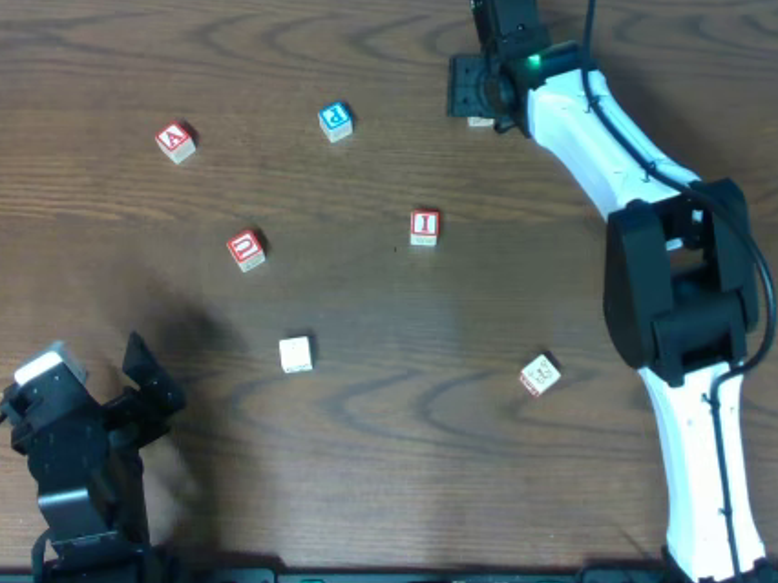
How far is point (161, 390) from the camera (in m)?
0.741
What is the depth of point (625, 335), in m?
0.618
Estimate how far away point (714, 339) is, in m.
0.599
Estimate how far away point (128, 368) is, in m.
0.723
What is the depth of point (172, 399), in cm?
75.3
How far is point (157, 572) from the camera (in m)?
0.643
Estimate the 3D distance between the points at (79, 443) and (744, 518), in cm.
51.3
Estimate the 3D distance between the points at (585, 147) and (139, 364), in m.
0.417
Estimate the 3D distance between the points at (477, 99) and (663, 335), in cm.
40.1
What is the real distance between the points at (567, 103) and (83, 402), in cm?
48.2
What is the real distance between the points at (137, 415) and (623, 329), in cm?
41.5
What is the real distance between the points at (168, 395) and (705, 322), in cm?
46.0
